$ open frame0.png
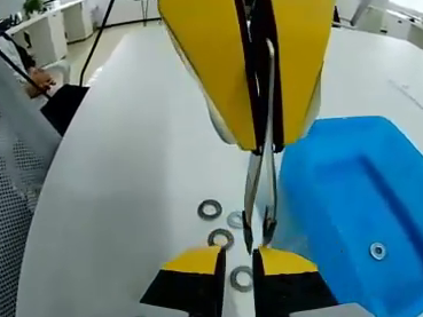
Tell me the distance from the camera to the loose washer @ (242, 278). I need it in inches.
5.9
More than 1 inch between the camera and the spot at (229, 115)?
yep
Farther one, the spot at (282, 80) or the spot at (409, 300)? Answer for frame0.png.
spot at (409, 300)
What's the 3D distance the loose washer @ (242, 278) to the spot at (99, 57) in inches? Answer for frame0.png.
124.6
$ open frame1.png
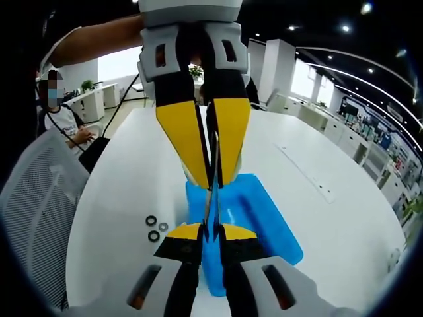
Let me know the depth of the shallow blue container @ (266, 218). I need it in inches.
7.6
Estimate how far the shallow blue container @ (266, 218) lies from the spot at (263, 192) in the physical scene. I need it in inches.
1.7
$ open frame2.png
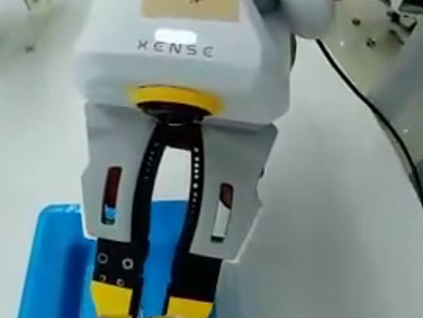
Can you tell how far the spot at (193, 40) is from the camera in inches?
3.2
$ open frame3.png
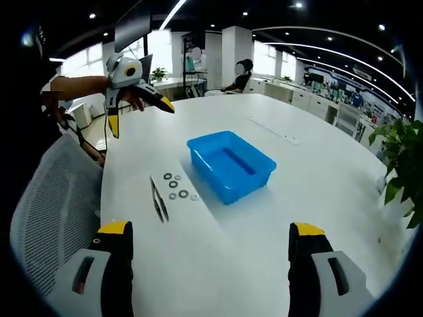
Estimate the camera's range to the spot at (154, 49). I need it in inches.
112.7
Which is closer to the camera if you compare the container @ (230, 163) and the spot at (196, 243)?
spot at (196, 243)
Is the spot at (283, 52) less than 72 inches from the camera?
nope
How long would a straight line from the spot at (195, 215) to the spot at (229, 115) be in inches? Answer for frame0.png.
5.6
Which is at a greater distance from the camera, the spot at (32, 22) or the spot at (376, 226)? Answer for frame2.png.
spot at (32, 22)
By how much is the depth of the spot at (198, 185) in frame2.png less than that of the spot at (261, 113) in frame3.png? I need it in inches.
19.6
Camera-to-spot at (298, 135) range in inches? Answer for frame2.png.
13.8
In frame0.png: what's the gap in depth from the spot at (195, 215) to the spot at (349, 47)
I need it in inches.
13.2
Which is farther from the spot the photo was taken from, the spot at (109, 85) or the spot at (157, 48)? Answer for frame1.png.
spot at (109, 85)
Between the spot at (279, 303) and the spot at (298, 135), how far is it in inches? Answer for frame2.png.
7.2
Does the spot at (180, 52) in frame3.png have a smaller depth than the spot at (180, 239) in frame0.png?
nope
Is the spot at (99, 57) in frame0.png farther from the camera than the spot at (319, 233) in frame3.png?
yep
